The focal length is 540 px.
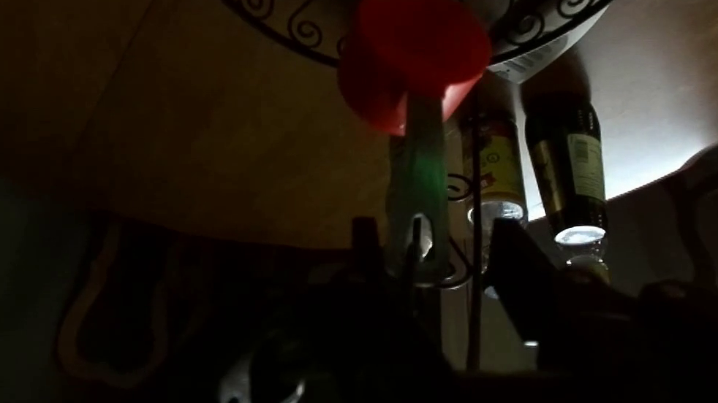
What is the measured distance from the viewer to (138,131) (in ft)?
2.209

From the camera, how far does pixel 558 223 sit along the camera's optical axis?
50.5cm

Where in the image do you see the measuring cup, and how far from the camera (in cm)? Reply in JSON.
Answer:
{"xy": [422, 41], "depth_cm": 19.0}

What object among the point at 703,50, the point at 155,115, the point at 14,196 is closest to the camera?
the point at 703,50

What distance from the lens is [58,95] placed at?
0.627 m

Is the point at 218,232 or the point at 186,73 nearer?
the point at 186,73

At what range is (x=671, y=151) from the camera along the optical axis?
627 mm

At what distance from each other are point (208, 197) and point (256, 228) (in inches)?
4.09

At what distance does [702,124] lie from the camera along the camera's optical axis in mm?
585

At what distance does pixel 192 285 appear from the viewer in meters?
1.266

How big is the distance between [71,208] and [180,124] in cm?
71.5

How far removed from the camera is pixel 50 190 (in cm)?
81.6

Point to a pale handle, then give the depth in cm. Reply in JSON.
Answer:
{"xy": [422, 173], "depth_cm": 16.2}

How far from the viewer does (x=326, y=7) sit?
492mm

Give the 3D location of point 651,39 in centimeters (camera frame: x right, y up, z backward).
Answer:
(26.5, 14.8, -49.9)

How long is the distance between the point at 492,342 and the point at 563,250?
2.475 ft

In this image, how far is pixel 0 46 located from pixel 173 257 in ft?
2.559

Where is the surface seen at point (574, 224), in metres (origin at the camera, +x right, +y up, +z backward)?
(0.193, -0.021, -0.493)

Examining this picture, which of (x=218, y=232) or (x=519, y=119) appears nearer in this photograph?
(x=519, y=119)
